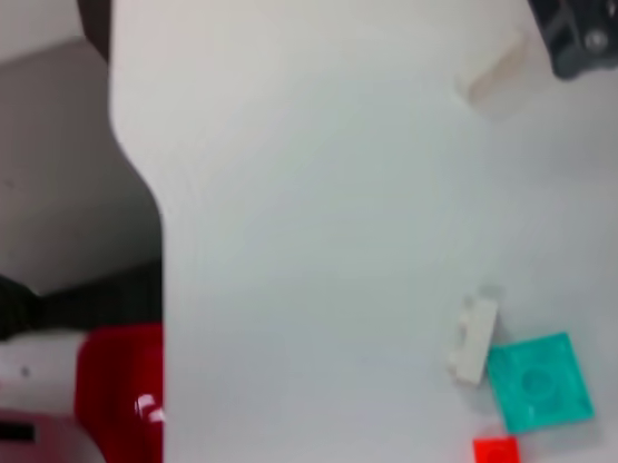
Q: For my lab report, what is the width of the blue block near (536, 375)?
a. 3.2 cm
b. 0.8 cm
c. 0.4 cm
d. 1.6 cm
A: a
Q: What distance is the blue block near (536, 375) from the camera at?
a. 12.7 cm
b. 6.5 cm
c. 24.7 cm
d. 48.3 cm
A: c
